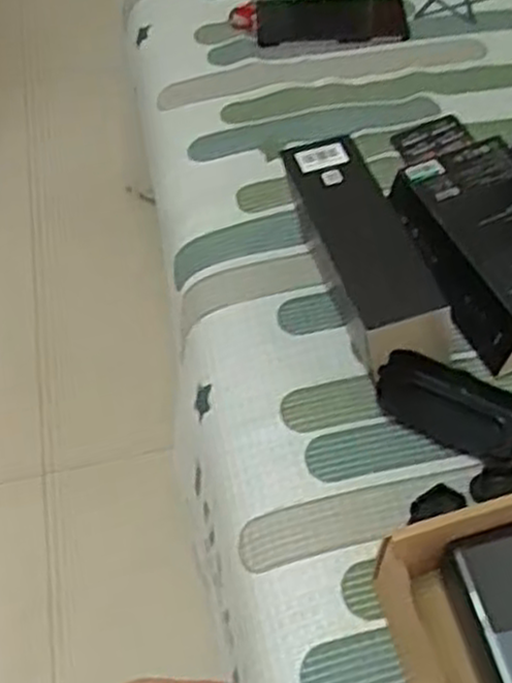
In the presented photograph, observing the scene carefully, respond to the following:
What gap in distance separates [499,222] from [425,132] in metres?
0.173

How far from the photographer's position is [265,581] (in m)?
0.548

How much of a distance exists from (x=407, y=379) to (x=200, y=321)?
7.00 inches

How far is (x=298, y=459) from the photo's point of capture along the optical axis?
59.2cm

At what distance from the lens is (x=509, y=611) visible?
1.565ft

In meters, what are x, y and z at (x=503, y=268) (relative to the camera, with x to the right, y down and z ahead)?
(0.187, -0.055, 0.606)

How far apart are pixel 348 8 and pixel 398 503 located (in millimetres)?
588

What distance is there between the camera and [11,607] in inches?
43.29

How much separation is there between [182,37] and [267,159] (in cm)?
23.1

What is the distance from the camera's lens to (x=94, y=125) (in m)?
1.419

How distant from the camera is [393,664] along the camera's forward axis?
1.682 ft

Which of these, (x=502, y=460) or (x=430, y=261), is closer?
(x=502, y=460)

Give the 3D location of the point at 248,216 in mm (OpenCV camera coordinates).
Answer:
(-7, -112, 717)

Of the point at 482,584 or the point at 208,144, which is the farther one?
the point at 208,144

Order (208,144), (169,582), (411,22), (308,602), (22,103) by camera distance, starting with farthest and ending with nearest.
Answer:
(22,103) > (169,582) > (411,22) > (208,144) > (308,602)

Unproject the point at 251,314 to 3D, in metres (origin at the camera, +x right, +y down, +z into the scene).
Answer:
(-0.004, -0.022, 0.667)

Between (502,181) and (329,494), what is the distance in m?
0.293

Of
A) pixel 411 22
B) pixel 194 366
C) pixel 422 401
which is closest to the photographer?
pixel 422 401

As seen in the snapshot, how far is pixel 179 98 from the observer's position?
83.2 cm

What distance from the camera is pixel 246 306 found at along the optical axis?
2.213 ft

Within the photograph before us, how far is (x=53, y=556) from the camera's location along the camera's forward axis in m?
1.087

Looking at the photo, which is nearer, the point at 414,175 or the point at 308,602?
the point at 308,602

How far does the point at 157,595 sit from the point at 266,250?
21.57 inches
